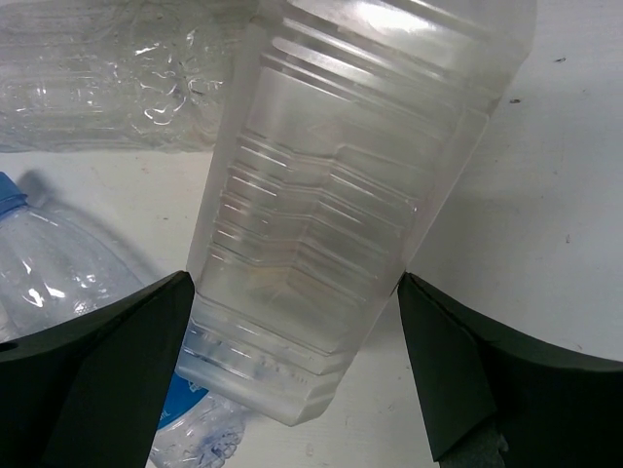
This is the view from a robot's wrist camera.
1. Side of the bottle located at (100, 73) with respect to the end effector: left or right?
left
2. How far must I push the gripper forward so the fingertips line up with the bottle located at (100, 73)? No need to be exact.
108mm
